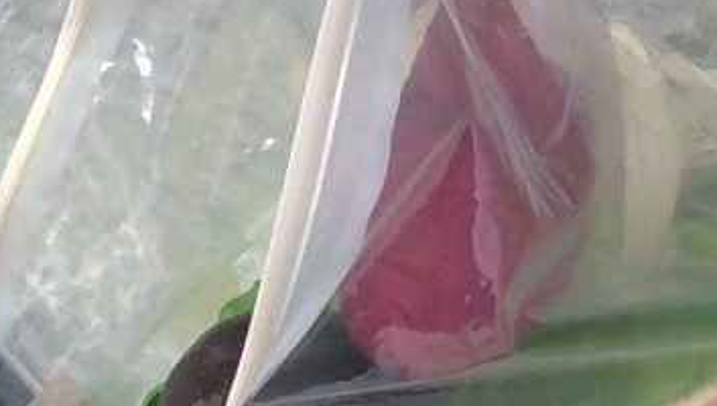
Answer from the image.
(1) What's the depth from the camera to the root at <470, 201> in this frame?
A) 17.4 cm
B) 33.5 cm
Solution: A)
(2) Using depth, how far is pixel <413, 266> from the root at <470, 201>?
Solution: 1.7 cm.
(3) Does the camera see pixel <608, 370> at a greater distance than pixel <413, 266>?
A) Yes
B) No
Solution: A)
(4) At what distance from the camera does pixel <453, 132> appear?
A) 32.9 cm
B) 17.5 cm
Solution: B)
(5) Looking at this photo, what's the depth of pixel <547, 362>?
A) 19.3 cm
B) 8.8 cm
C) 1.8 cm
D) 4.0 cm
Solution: A)
